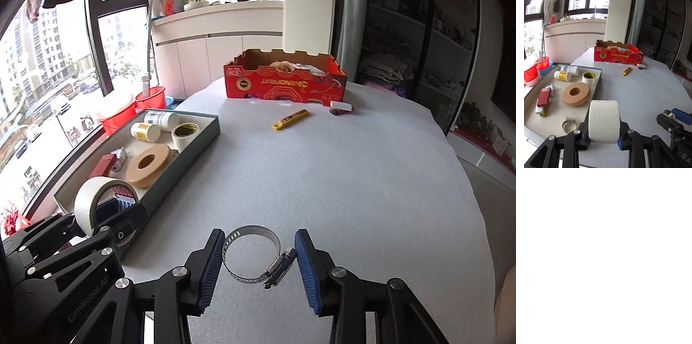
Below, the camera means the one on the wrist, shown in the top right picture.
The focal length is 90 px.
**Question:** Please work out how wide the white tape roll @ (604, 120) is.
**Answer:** Approximately 0.030 metres.

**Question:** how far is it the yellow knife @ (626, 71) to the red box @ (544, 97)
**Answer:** Approximately 0.357 metres.

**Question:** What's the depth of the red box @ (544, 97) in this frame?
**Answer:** Approximately 0.194 metres.

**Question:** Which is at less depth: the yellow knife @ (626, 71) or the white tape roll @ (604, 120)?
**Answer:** The white tape roll.

